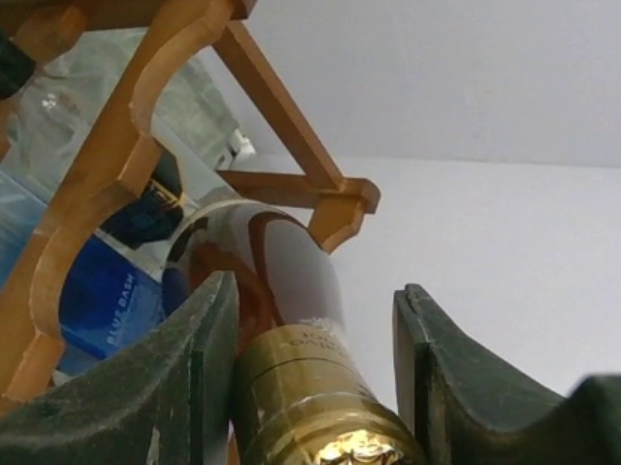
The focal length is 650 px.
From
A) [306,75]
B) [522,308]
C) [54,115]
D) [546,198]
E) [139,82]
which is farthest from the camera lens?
[306,75]

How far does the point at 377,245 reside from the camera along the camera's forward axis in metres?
0.663

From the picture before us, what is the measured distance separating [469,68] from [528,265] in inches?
7.52

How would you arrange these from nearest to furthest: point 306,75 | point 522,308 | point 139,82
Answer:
1. point 139,82
2. point 522,308
3. point 306,75

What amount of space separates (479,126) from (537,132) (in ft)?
0.191

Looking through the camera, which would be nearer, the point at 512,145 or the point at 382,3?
the point at 382,3

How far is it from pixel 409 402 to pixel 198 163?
366 millimetres

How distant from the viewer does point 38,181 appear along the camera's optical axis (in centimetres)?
35.4

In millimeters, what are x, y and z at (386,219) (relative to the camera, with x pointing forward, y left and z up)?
(681, -81, 15)

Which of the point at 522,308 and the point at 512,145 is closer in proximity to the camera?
the point at 522,308

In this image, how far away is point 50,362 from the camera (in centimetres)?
26.4

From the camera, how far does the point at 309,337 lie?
12.8cm

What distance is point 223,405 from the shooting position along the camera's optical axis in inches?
4.32

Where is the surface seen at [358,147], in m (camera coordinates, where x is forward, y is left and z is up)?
(0.743, -0.056, 0.098)

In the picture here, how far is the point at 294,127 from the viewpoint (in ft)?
1.413

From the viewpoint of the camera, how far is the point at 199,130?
716 mm

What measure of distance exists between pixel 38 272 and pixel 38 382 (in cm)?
4.6

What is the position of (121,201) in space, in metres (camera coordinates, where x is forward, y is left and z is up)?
(0.296, 0.084, 0.014)

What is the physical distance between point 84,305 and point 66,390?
0.290 meters

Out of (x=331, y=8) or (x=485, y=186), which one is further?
(x=485, y=186)

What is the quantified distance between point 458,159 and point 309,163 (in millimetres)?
277

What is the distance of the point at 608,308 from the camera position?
0.531m

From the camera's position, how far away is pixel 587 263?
563mm
